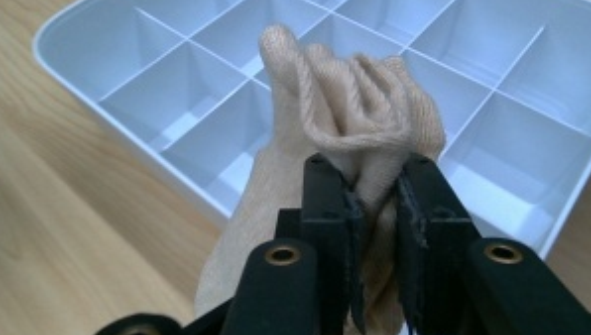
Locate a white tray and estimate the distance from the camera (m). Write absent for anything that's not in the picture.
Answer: <88, 74>, 0.313 metres
